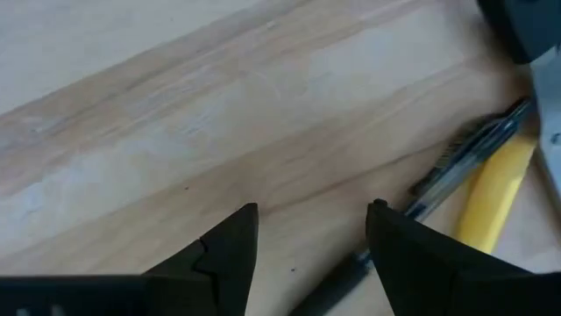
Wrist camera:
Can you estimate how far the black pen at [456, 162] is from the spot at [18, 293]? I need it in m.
0.133 metres.
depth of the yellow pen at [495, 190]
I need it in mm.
117 millimetres.
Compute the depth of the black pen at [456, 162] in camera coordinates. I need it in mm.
116 millimetres.
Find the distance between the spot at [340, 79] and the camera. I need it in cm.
11.1 centimetres.
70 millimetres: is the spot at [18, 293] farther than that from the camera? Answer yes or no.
No.
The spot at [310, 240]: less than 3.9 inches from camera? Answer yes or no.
No.
